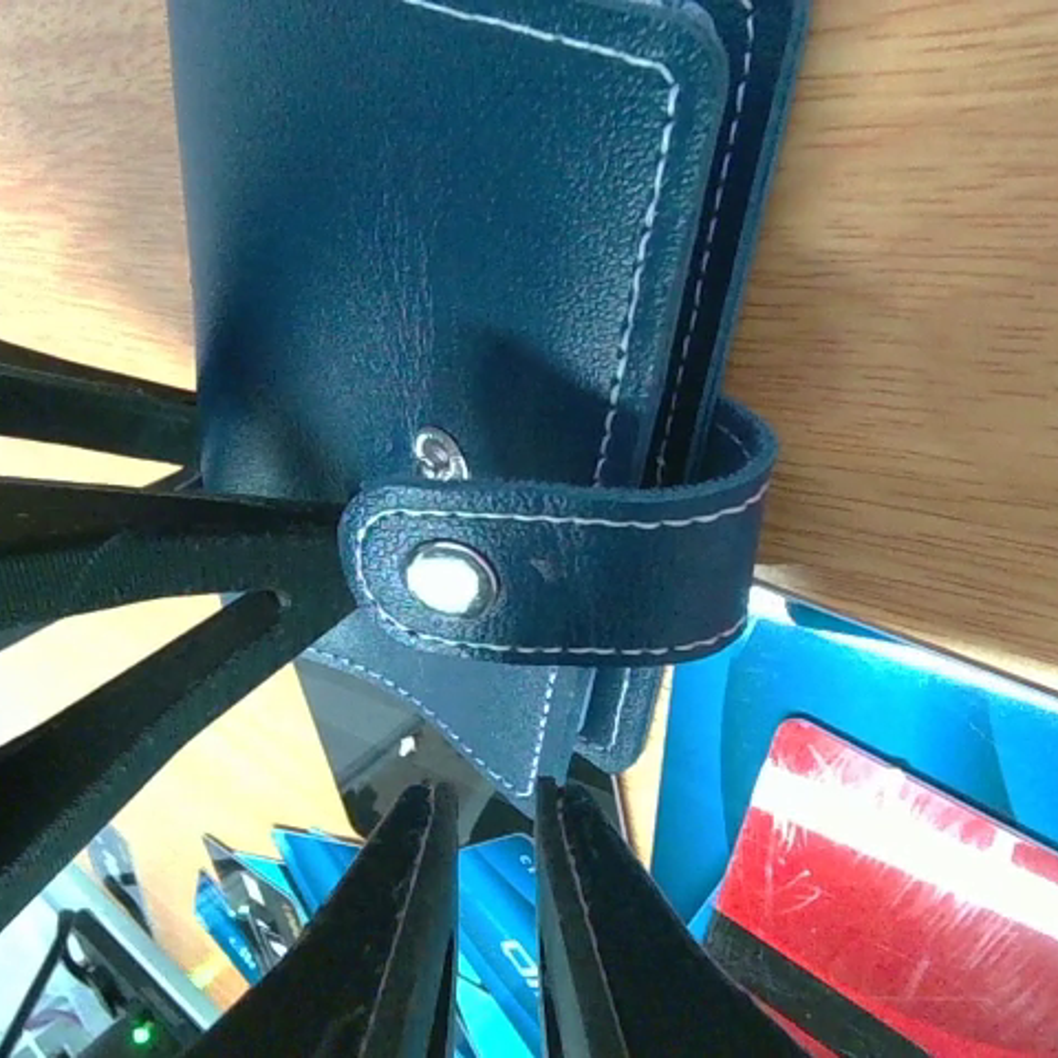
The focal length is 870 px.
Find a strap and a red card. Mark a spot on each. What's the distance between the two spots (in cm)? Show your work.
Strap: at (563, 569), depth ≈ 8.2 cm
Red card: at (893, 884), depth ≈ 10.5 cm
Offset in the image plane ≈ 5.8 cm
Depth offset = 10.5 − 8.2 = 2.3 cm
Straight-line distance = √(offset in the image plane² + depth offset²) = √(5.8² + 2.3²) = 6.2 cm
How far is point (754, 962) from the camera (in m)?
0.12
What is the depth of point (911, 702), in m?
0.09
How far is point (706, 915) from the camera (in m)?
0.13
